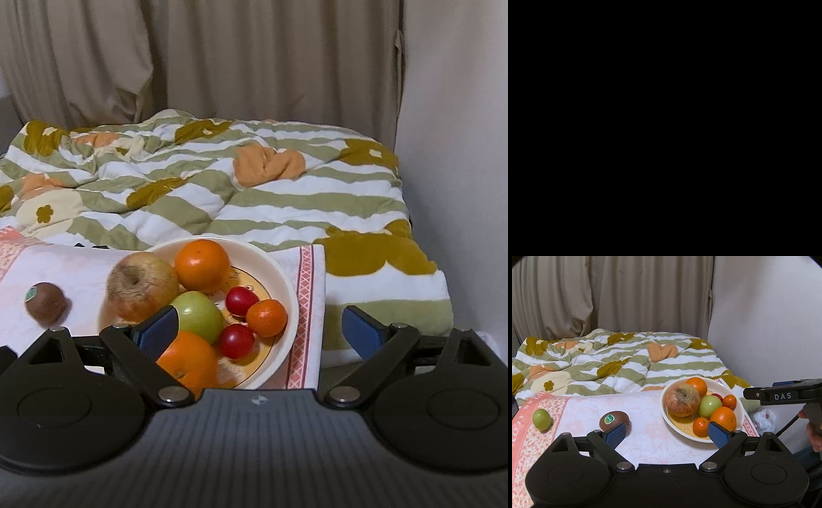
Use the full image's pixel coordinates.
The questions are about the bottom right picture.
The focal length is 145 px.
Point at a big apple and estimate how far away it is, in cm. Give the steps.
Pixel: (682, 400)
Edge pixels: (673, 385), (692, 414)
Apparent size = sqrt((692 - 673)**2 + (414 - 385)**2) = 35 px
Real size ~ 7.1 cm
Depth = focal length * real size / apparent size = 145 * 7.1 / 35 = 29.4 cm
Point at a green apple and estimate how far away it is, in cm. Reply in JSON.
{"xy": [709, 406], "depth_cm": 28.8}
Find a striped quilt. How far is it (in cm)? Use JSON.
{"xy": [628, 364], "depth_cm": 72.3}
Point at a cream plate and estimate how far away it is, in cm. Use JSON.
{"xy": [740, 409], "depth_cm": 31.0}
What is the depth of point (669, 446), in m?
0.269
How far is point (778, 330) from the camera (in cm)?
53.9
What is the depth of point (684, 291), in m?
1.134
